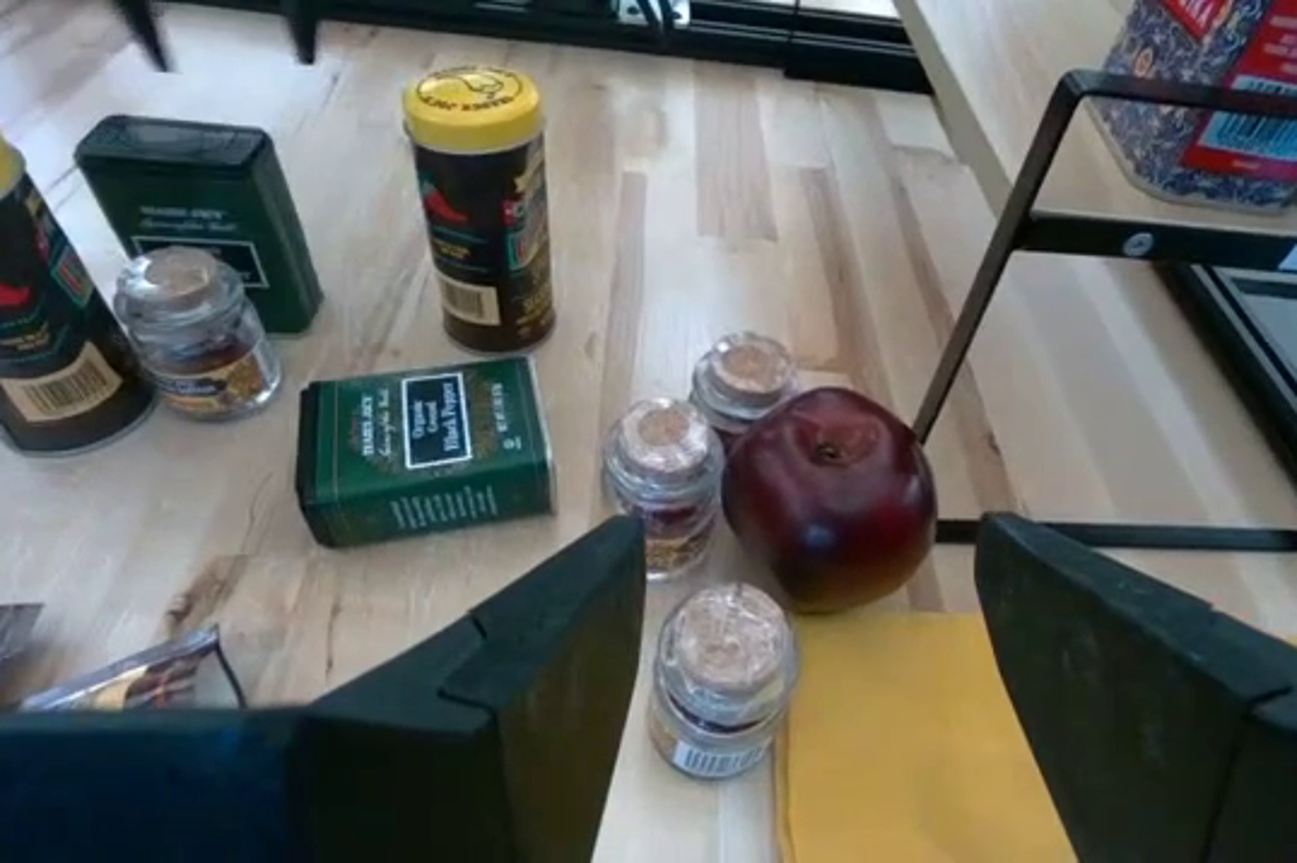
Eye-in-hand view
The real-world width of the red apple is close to 6.1 cm.
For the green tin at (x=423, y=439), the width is 8.1 cm.
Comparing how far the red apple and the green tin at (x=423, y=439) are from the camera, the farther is the green tin.
